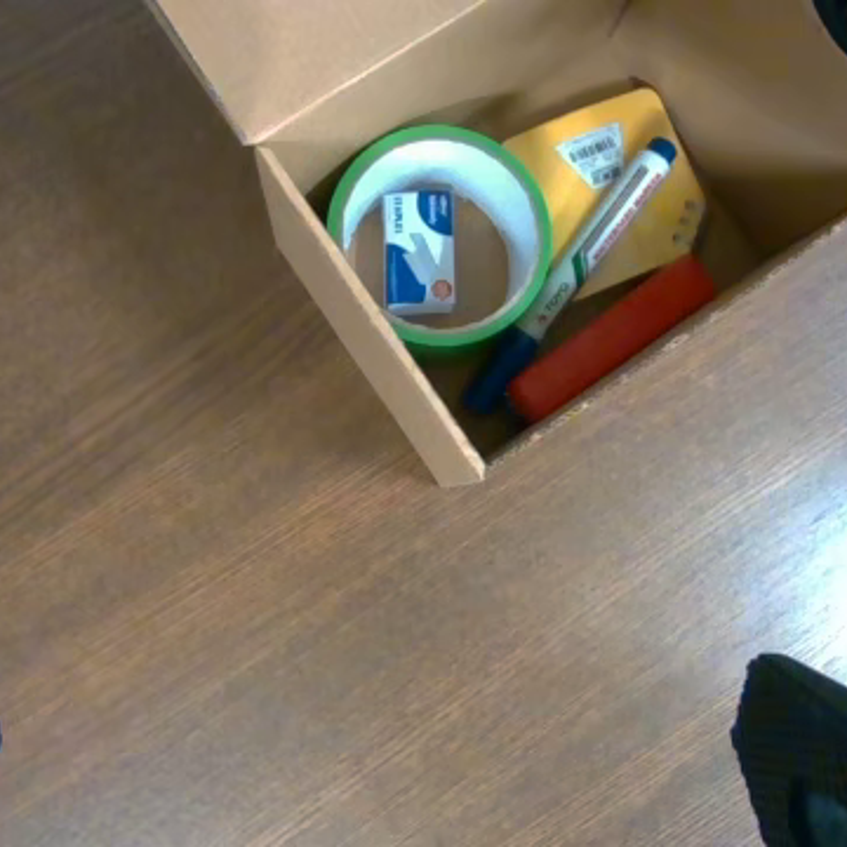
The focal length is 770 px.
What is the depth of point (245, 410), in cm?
34.2
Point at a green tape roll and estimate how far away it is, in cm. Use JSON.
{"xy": [429, 154], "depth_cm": 31.3}
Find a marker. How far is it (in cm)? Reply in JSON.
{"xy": [634, 189], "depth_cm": 33.6}
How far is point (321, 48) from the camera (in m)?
0.25
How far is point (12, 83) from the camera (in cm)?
35.5
